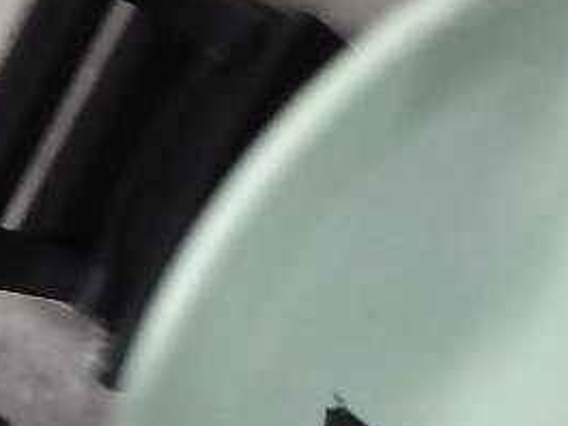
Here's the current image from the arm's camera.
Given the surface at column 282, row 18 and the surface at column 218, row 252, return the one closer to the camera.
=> The surface at column 218, row 252
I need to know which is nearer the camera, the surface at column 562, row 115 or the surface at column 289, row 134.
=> The surface at column 289, row 134
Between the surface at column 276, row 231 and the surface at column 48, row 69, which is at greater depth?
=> The surface at column 48, row 69
